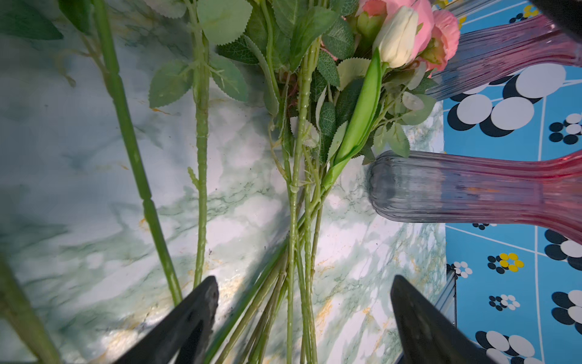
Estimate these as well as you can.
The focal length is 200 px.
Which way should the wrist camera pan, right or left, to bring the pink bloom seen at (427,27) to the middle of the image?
right
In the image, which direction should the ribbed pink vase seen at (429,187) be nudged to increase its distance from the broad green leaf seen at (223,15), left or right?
right
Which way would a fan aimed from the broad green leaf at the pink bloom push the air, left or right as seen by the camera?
right
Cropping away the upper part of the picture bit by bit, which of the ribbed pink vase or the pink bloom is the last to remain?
the ribbed pink vase
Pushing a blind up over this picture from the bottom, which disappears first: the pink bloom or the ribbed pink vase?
the ribbed pink vase
